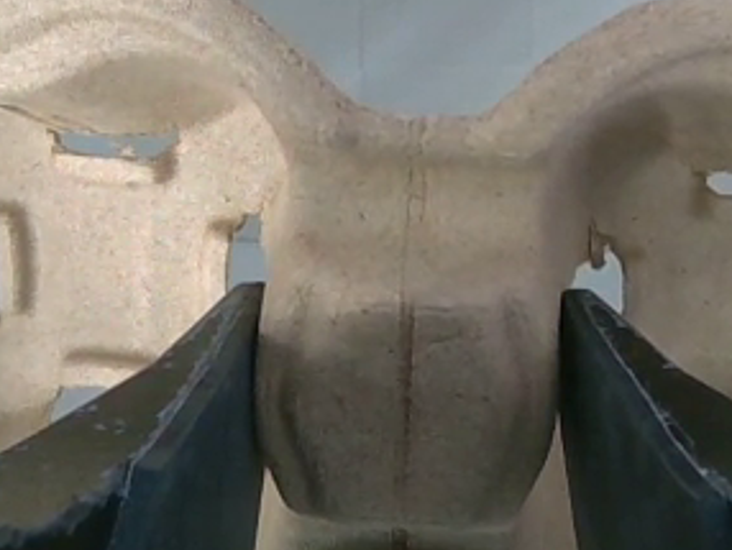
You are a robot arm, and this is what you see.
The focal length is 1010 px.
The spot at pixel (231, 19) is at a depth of 4.4 inches.
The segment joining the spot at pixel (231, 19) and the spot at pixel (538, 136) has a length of 1.5 inches.
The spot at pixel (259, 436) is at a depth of 5.1 inches.
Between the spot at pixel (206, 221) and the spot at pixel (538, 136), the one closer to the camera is the spot at pixel (538, 136).
